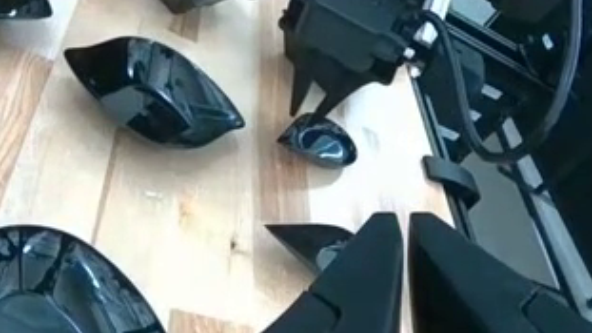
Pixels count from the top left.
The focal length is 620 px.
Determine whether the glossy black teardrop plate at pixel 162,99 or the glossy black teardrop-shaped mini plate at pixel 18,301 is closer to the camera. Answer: The glossy black teardrop-shaped mini plate
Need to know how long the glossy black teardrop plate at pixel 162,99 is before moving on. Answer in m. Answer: Roughly 0.085 m
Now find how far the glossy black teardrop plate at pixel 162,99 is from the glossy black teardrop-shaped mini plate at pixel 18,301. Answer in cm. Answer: Roughly 15.1 cm
